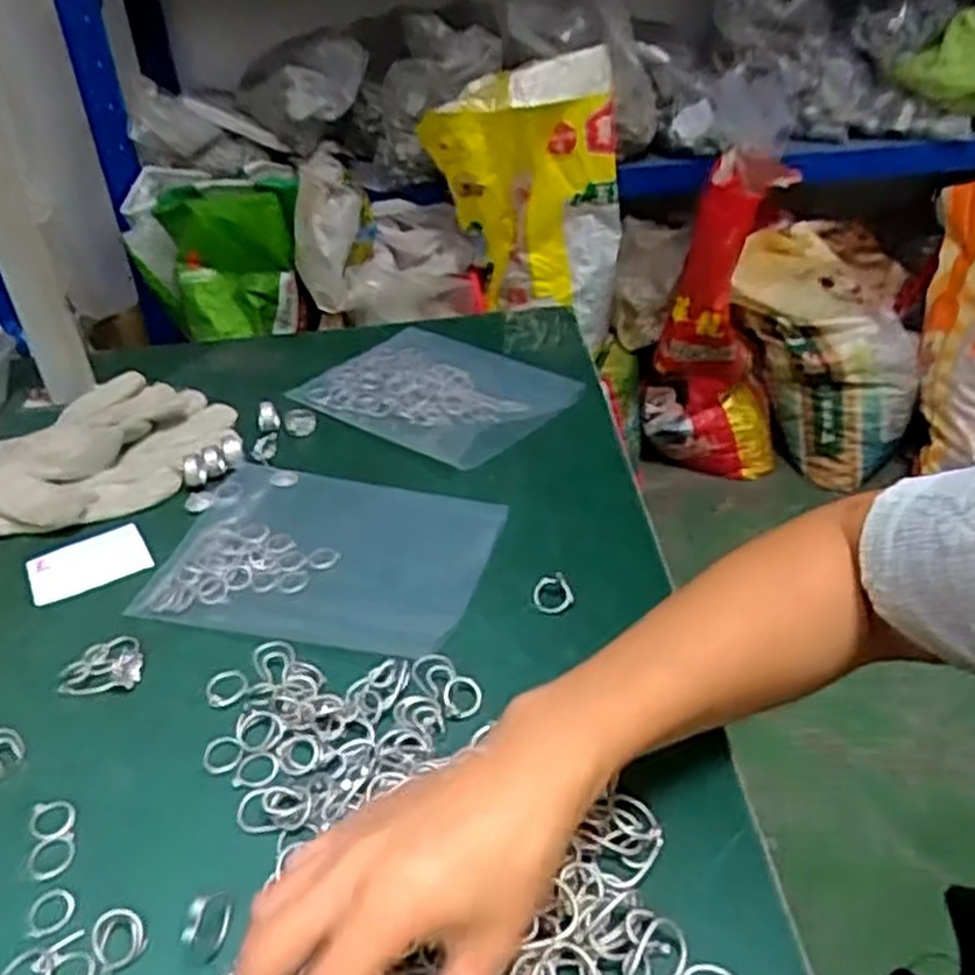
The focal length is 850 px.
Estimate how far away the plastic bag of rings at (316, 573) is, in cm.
54.3
